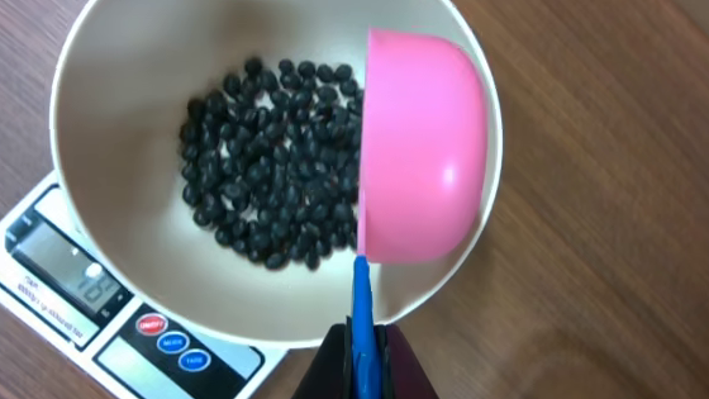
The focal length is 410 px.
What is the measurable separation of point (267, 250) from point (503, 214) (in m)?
0.165

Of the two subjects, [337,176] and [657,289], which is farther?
[657,289]

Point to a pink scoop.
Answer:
(424, 164)

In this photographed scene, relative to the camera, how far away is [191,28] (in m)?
0.186

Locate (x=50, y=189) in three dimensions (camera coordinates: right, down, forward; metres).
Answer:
(-0.153, -0.005, 0.209)

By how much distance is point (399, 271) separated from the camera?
17.9cm

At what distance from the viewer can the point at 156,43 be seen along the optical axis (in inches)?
6.94

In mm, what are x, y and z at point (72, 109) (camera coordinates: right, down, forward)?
(-99, -32, 145)

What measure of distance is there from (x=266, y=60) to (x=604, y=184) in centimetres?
25.5

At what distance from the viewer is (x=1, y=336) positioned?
217 millimetres

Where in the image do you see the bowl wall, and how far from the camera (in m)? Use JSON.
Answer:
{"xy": [110, 118], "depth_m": 0.167}

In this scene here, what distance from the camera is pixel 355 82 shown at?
0.223 m

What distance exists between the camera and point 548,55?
303 millimetres

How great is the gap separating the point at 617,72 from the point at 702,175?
108mm

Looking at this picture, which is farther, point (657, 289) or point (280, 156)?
point (657, 289)

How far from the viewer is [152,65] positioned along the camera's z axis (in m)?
0.182

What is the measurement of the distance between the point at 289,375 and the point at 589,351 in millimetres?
205

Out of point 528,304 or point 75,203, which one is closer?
point 75,203

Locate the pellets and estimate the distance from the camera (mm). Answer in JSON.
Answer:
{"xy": [270, 157], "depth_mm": 217}

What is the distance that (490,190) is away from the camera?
166mm

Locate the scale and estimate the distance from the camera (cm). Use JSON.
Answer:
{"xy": [80, 309], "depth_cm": 20.9}
